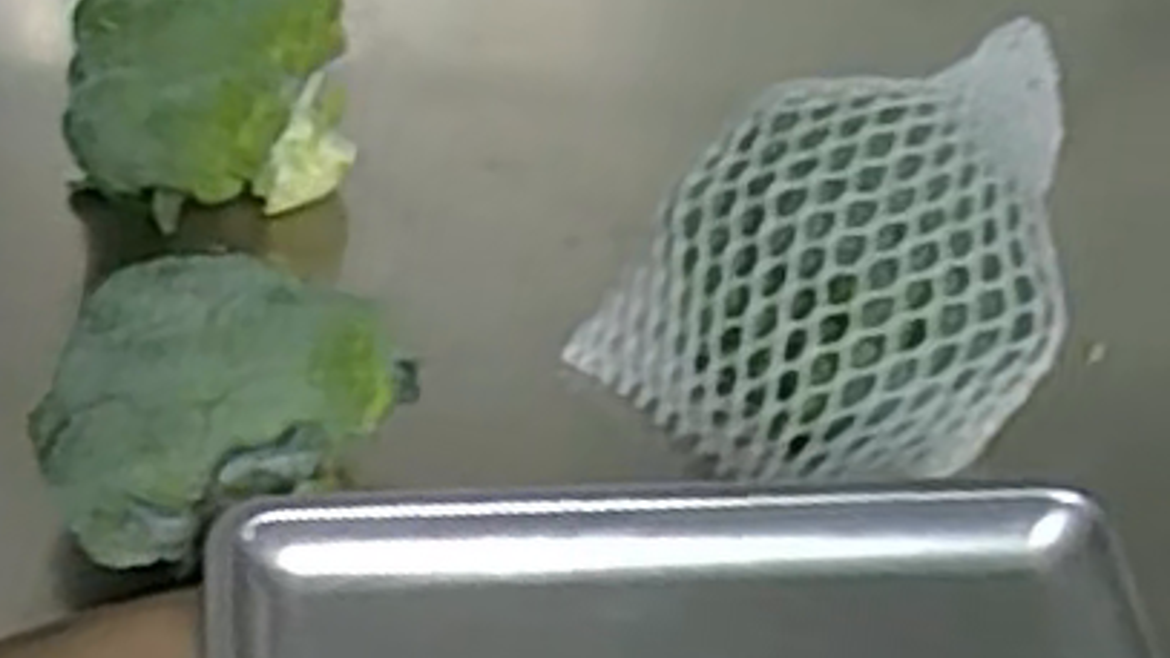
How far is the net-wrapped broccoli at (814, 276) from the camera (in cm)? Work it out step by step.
Endpoints: (568, 339), (1064, 336)
Actual size ≈ 17.1 cm
Size in the image = √((1064 − 568)² + (339 − 336)²) = 496 px
Focal length ≈ 1770 px
Depth = focal length × actual size / size in the image = 1770 × 17.1 / 496 = 61.0 cm
